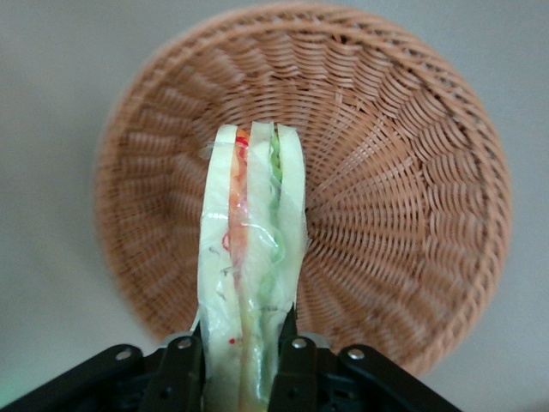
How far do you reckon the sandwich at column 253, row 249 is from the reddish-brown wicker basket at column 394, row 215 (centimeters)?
16.5cm
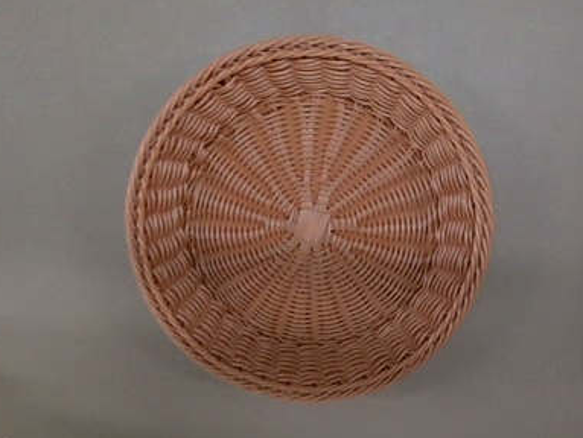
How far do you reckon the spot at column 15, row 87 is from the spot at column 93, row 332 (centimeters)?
22.7cm
